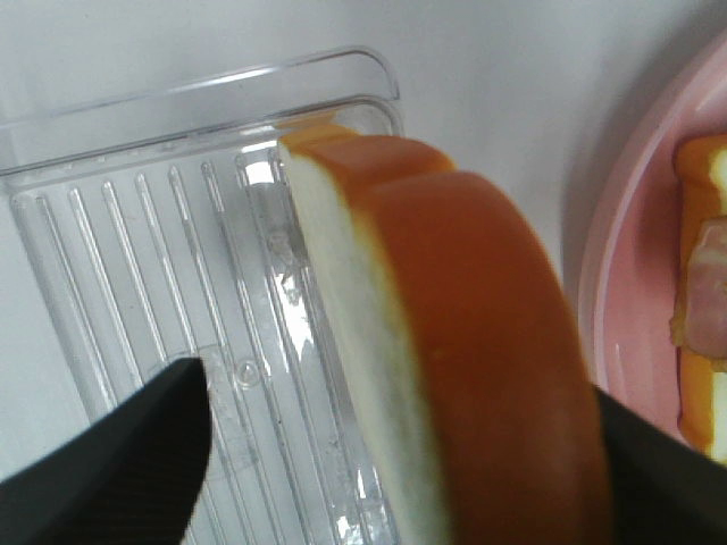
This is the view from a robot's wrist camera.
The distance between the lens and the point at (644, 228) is 0.190 m.
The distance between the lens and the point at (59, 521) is 0.064 m.
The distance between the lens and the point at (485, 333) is 0.065 m.
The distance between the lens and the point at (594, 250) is 0.181 m.
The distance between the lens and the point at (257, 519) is 0.217 m.
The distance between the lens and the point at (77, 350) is 0.199 m.
